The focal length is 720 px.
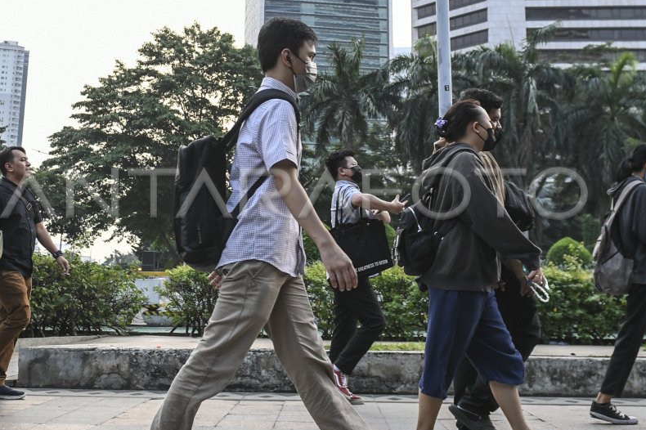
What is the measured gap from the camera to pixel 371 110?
3252 cm

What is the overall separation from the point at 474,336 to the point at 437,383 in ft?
1.27

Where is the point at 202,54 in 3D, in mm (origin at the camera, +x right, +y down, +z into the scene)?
(-5565, -7412, 32844)

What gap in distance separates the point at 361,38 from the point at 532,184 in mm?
11060

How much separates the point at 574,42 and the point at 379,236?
259 feet

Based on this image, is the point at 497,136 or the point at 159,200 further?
the point at 159,200

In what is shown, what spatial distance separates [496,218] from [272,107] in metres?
1.20

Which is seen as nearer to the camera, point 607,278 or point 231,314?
point 231,314

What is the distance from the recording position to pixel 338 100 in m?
32.8

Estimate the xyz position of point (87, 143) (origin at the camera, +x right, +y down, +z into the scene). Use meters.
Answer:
(-10.53, -3.19, 31.70)

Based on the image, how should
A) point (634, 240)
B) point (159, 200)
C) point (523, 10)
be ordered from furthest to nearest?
point (523, 10) → point (159, 200) → point (634, 240)

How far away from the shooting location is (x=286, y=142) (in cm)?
267

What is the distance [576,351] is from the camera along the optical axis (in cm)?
706

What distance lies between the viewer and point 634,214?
4.79 metres

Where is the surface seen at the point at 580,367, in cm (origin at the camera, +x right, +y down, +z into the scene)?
(206, 122, 592)

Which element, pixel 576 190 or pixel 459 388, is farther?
pixel 576 190

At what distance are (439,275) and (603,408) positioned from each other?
1985 mm

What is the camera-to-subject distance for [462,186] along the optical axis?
338 cm

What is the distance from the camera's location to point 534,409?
5.23 metres

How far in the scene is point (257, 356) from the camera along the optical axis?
19.2ft

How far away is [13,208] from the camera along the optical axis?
525 centimetres

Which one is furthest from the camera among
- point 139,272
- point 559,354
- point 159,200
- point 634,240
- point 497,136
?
point 159,200

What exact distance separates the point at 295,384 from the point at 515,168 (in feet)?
109
